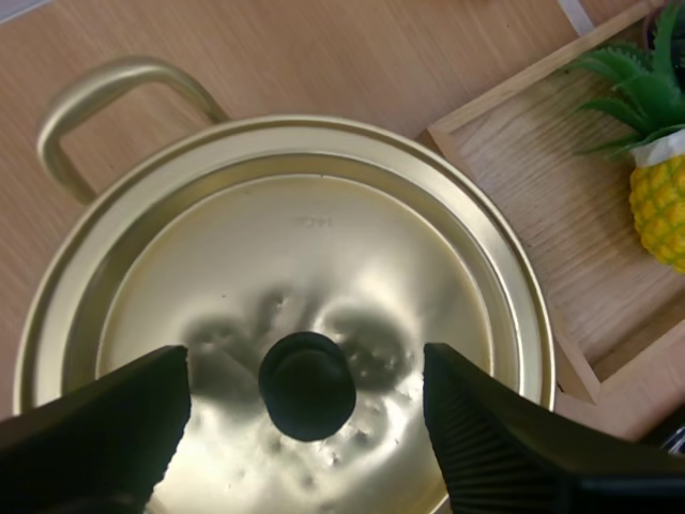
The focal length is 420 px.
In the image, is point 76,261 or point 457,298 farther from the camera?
point 457,298

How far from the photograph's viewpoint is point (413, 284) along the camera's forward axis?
0.473 ft

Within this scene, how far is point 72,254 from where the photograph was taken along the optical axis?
126 millimetres

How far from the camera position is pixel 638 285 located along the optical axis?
230 millimetres

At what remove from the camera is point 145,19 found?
20.6 centimetres

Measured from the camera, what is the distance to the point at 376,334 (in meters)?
0.138

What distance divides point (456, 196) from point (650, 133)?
0.121m

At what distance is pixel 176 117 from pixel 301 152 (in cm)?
10.2

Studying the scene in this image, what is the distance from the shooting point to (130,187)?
13.0cm

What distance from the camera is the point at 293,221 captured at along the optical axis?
141mm

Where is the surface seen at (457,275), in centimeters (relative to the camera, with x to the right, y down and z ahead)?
(3.8, 0.7, 14.8)

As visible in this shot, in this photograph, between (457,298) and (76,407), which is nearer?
(76,407)

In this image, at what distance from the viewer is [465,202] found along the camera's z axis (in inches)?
5.74

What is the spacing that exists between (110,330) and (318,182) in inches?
3.28

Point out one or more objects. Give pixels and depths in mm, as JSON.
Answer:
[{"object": "black knob", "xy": [307, 383], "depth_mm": 109}]

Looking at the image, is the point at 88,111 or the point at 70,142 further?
the point at 70,142

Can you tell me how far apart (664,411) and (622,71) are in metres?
0.189

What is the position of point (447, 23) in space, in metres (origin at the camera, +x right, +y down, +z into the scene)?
(0.054, -0.130, 0.230)
